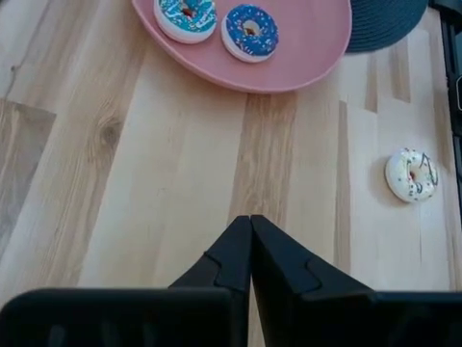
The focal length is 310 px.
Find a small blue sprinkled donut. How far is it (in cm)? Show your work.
Location: (250, 33)
Opposite edges: (223, 20), (275, 46)
Size in the image = √((275 − 223)² + (46 − 20)²) = 58 px
Physical size ≈ 4.7 cm
Distance = focal length × physical size ÷ size in the image = 310 × 4.7 ÷ 58 = 25.1 cm
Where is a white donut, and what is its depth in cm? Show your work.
Location: (412, 177)
Opposite edges: (397, 153), (426, 198)
Size in the image = √((426 − 397)² + (198 − 153)²) = 54 px
Physical size ≈ 4.8 cm
Distance = focal length × physical size ÷ size in the image = 310 × 4.8 ÷ 54 = 27.6 cm
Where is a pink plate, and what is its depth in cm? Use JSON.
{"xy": [314, 20], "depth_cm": 29.0}
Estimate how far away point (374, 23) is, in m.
0.338
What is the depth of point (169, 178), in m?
0.222
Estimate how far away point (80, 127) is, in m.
0.212
